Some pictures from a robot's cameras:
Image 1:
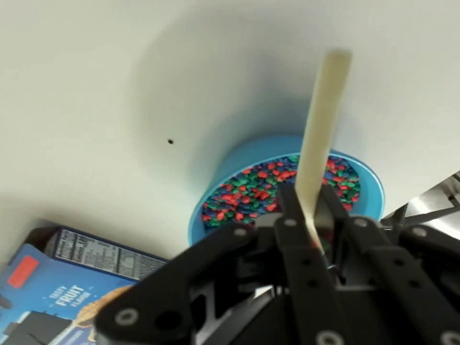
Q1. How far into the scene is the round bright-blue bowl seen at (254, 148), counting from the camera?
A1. roughly 287 mm

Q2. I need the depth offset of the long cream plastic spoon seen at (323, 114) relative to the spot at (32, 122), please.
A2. roughly -140 mm

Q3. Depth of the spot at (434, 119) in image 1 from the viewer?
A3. roughly 334 mm

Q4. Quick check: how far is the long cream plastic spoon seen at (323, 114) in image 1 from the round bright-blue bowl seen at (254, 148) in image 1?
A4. roughly 147 mm

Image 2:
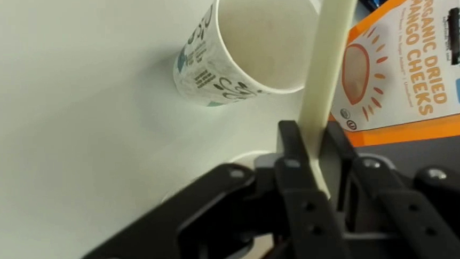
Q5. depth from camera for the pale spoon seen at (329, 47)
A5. roughly 145 mm

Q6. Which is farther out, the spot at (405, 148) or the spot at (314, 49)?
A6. the spot at (405, 148)

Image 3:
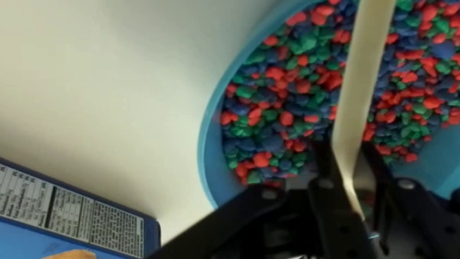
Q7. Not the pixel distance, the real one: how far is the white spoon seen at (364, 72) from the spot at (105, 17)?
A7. roughly 127 mm

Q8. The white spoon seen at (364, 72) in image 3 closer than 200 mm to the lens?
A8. yes

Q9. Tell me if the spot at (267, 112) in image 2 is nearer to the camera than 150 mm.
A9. no

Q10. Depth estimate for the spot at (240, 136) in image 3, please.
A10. roughly 203 mm

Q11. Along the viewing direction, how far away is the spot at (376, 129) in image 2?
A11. roughly 355 mm

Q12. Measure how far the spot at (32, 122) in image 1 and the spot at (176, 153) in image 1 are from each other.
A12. roughly 115 mm

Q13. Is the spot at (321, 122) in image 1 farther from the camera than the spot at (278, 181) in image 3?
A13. no

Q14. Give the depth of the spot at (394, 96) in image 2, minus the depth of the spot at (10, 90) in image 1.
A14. 62 mm

